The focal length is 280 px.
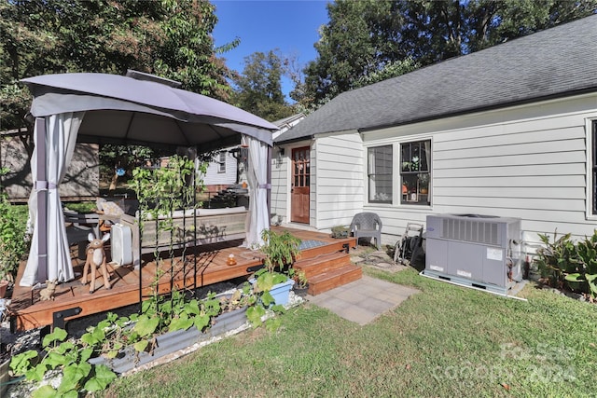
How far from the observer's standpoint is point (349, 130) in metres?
7.15

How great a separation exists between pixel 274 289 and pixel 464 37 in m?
22.5

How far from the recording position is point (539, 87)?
4836mm

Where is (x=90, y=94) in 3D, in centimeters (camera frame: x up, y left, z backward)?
(115, 229, -305)

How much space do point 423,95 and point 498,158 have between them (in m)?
2.87

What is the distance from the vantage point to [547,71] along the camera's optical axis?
521 cm

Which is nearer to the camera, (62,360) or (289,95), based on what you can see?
(62,360)

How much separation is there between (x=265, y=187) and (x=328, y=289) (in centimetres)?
190

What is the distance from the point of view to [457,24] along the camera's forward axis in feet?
60.8

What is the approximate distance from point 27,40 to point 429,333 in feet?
34.3

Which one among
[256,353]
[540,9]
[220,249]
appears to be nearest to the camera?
[256,353]

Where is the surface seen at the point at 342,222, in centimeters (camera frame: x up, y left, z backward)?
(-61, -115, -718)

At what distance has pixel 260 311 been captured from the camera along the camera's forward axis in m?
3.00

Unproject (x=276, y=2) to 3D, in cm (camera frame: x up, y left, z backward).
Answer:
(960, 107, -1348)

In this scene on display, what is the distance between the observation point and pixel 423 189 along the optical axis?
6.57 meters

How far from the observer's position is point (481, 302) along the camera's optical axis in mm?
3758

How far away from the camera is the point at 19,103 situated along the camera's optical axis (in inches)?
278

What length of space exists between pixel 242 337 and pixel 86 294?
1582mm

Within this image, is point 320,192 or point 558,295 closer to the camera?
point 558,295

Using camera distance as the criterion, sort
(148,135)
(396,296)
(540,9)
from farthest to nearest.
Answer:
(540,9), (148,135), (396,296)

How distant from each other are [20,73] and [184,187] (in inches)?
367

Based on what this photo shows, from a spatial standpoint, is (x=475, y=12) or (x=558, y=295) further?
(x=475, y=12)

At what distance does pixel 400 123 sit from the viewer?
254 inches
